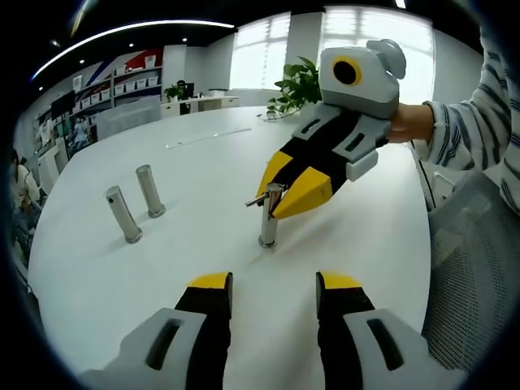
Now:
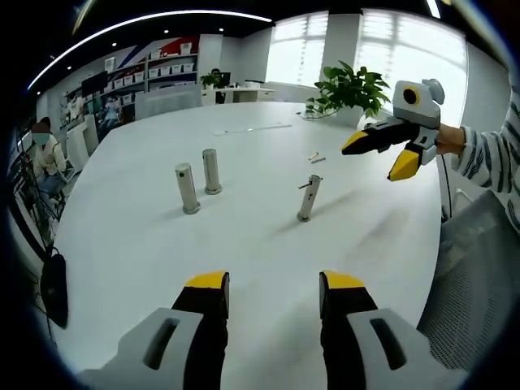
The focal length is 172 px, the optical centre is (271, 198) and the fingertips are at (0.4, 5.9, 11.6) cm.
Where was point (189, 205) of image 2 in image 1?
[129, 233]
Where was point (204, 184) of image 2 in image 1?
[146, 206]
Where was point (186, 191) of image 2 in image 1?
[122, 218]
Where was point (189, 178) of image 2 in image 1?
[121, 203]
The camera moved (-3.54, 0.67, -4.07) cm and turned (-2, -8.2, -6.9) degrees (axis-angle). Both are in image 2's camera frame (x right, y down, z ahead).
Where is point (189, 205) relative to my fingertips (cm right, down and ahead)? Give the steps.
Same point in image 1: (129, 233)
Lens distortion: too large to triangulate
Depth ≈ 20.5 cm
Right of the camera ≈ -10.6 cm
Down from the camera ≈ 0.8 cm
From the fingertips = (right, down, depth) - fingertips = (-10.6, 0.8, 20.5) - (0.4, 5.9, 11.6) = (-11.0, -5.1, 8.9) cm
Would closing now pinch that exact spot? no
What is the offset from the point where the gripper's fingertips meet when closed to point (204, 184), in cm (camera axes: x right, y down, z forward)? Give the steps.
Same point in image 1: (146, 206)
Lens distortion: too large to triangulate
Depth ≈ 26.3 cm
Right of the camera ≈ -10.9 cm
Down from the camera ≈ -2.4 cm
From the fingertips = (right, down, depth) - fingertips = (-10.9, -2.4, 26.3) - (0.4, 5.9, 11.6) = (-11.3, -8.3, 14.7) cm
Would closing now pinch that exact spot? no
